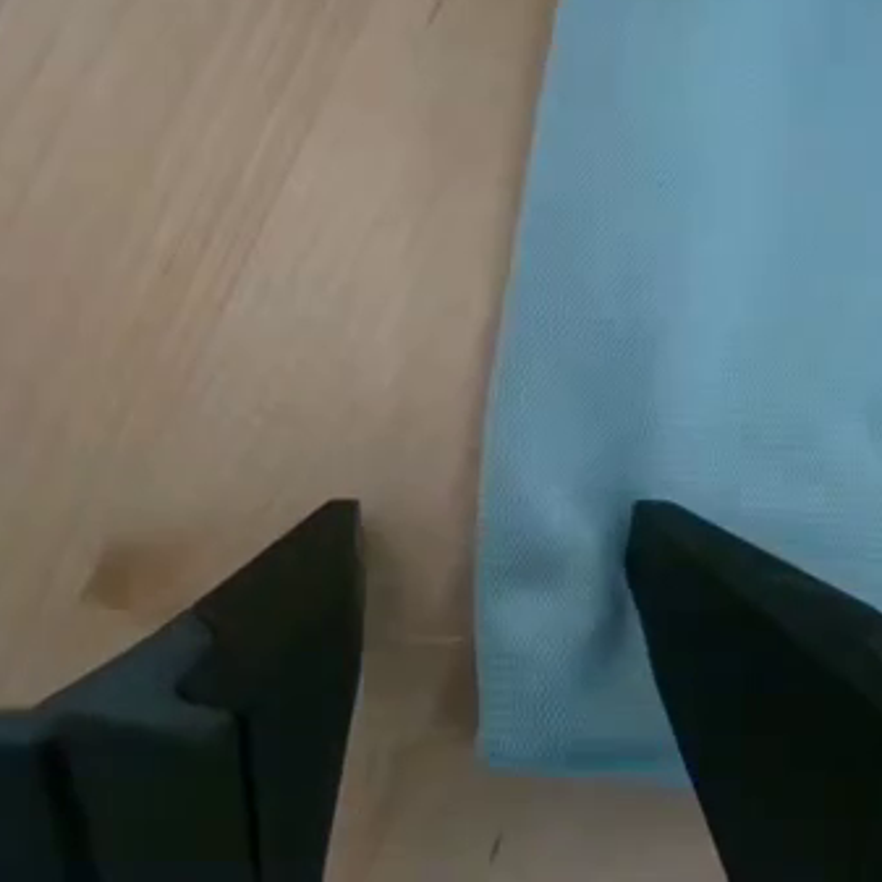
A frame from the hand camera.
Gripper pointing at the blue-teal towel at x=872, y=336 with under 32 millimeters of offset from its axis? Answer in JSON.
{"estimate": false}
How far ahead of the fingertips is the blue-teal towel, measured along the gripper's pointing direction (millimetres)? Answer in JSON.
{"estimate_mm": 11}
